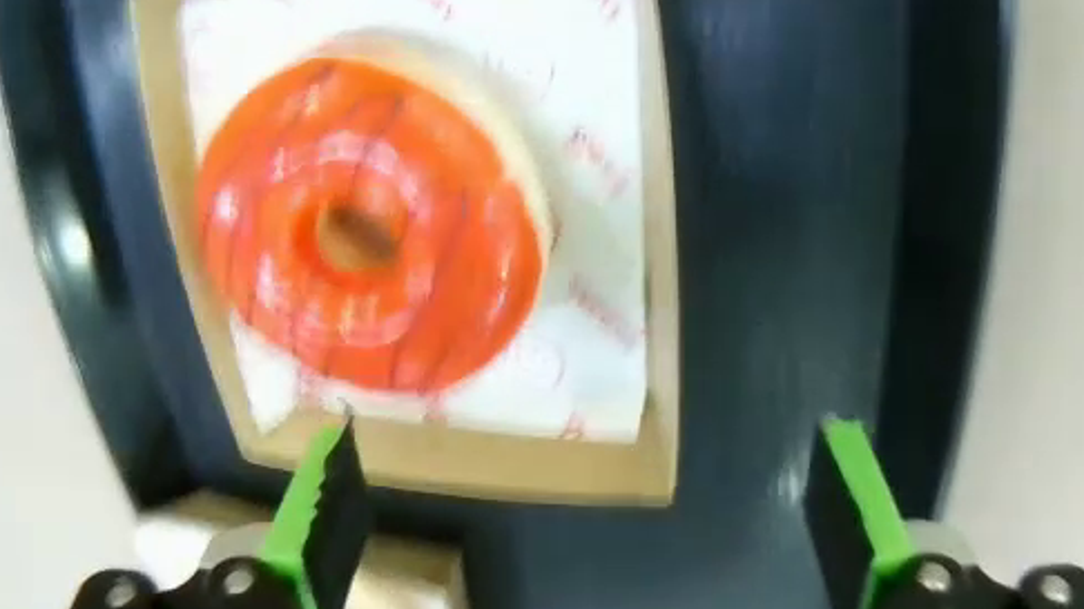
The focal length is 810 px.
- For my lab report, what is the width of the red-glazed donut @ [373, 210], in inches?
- Approximately 3.4 inches.
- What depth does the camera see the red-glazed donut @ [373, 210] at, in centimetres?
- Approximately 18.7 centimetres.
